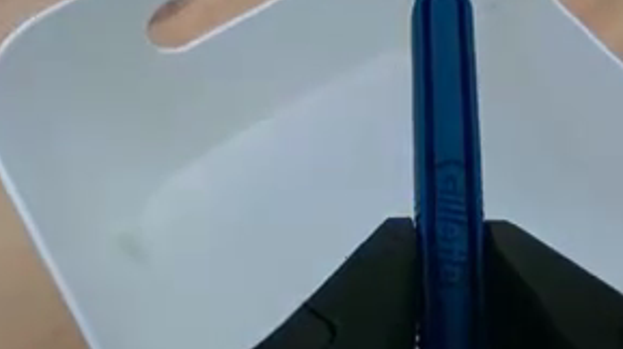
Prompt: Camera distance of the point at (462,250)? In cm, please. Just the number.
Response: 9.9

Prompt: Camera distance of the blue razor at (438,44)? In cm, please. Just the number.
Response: 11.2

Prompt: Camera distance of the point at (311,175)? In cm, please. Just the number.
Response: 21.9

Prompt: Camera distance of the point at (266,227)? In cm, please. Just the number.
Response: 21.3

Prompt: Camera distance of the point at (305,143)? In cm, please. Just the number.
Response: 22.3

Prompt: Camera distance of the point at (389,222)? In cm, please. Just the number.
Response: 10.5

